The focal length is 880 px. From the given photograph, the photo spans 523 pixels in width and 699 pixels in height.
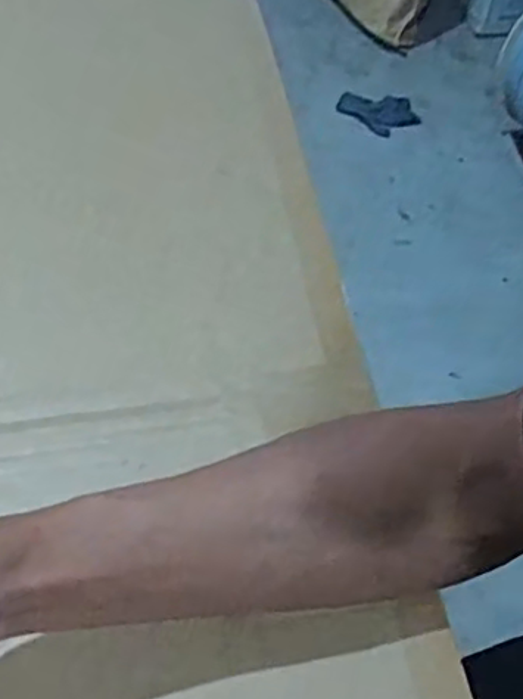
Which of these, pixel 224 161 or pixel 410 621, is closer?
pixel 410 621

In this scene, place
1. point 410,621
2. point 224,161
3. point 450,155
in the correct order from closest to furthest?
point 410,621 < point 224,161 < point 450,155

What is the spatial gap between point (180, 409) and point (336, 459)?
0.413 feet

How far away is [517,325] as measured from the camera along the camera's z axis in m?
1.521

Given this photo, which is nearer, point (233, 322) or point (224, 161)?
point (233, 322)

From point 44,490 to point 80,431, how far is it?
0.134 feet

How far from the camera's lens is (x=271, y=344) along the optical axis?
20.88 inches

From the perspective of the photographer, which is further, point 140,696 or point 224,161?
point 224,161

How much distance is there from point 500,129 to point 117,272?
1411 millimetres

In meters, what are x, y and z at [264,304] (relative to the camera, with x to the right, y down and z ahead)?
(0.001, -0.027, 0.551)

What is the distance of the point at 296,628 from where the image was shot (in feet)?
1.367

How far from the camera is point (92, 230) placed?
57.3 centimetres

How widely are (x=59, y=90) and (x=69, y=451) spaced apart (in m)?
0.295

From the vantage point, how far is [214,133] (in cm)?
63.6

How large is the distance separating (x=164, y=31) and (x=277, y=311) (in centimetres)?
27.1

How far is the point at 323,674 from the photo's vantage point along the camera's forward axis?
408 mm

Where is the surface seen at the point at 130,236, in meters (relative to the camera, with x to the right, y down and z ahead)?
(-0.085, -0.071, 0.575)

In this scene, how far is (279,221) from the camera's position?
0.601 meters

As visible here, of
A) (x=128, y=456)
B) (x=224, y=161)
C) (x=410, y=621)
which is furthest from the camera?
(x=224, y=161)

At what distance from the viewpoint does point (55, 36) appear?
681mm

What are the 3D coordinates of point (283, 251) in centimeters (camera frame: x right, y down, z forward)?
(1.4, -6.3, 58.4)

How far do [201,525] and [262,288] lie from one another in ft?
0.718

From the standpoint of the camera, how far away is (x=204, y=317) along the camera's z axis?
1.769ft
